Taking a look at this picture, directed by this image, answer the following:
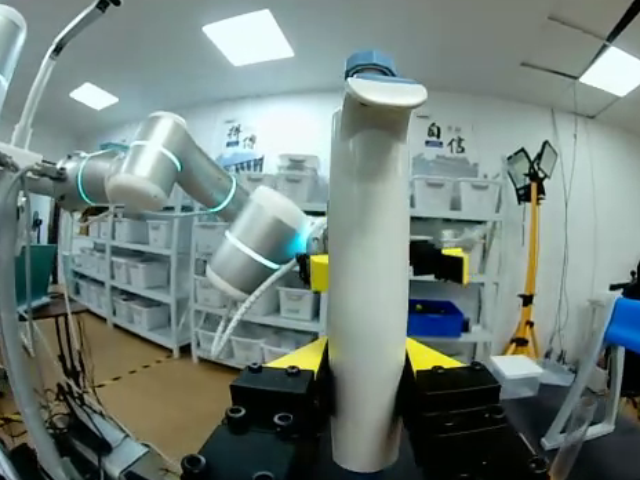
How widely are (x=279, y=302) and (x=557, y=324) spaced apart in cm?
246.6

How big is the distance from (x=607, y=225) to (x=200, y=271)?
160.74 inches

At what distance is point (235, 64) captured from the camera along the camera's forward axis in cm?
218.8

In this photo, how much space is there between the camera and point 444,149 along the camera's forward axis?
2290 mm

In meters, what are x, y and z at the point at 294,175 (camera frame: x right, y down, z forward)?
(-0.196, -0.473, 2.130)

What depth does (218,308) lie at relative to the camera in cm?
217.3

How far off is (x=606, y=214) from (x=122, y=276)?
5.002 m

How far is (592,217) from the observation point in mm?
1851

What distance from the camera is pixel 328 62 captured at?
7.179 ft

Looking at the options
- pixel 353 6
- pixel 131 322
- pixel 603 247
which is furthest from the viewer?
pixel 131 322

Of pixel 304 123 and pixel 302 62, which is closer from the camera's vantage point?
pixel 302 62

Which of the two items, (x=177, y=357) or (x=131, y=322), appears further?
(x=131, y=322)

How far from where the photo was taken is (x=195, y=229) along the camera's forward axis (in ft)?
7.210

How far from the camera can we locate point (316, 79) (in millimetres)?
2467

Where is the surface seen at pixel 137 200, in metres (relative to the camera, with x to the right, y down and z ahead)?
(-0.346, -0.070, 0.465)

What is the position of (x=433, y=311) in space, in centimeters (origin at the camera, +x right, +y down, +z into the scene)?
(82.3, 53.0, 198.1)

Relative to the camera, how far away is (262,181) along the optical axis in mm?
2185

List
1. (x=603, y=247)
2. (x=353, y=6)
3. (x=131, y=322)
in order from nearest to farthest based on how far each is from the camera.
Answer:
(x=353, y=6)
(x=603, y=247)
(x=131, y=322)

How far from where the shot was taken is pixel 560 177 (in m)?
1.942

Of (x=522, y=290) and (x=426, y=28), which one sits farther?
(x=522, y=290)

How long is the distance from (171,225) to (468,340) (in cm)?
256.8

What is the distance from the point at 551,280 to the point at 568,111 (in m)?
1.783

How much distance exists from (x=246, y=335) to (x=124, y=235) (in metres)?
1.677
